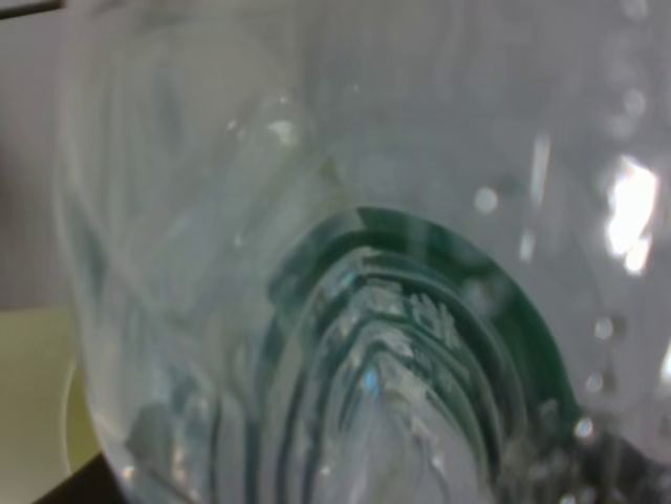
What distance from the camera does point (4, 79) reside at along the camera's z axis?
1.019 feet

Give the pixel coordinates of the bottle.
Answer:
(367,273)
